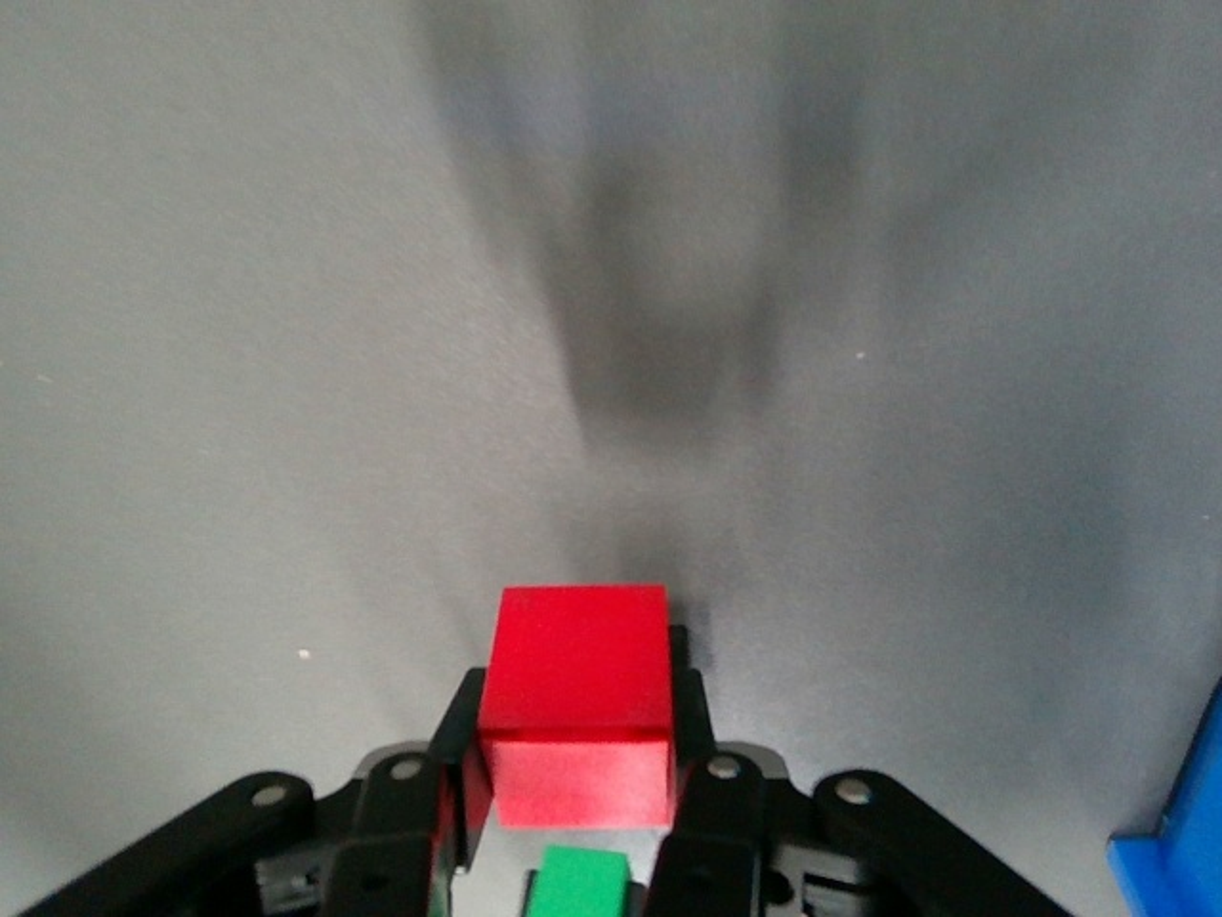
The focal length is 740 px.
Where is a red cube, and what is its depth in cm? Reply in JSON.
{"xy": [575, 703], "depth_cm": 13.3}
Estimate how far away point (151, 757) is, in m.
0.31
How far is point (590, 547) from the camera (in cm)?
22.6
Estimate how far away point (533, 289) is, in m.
0.18
